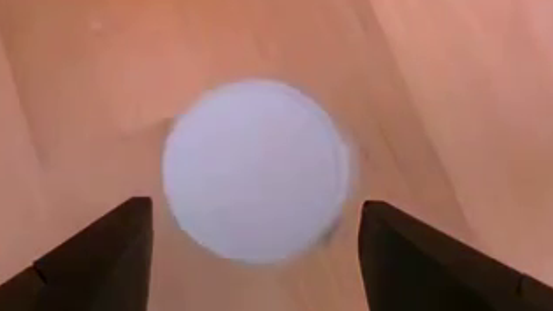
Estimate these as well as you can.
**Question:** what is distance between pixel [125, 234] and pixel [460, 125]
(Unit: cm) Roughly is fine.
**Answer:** about 9 cm

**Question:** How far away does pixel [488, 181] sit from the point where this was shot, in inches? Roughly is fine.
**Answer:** about 6 in

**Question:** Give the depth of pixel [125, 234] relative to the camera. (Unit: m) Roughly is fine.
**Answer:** about 0.09 m

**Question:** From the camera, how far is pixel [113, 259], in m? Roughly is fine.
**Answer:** about 0.08 m

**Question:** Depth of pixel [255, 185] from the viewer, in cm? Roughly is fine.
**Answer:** about 8 cm

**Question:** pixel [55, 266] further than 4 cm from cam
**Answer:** yes

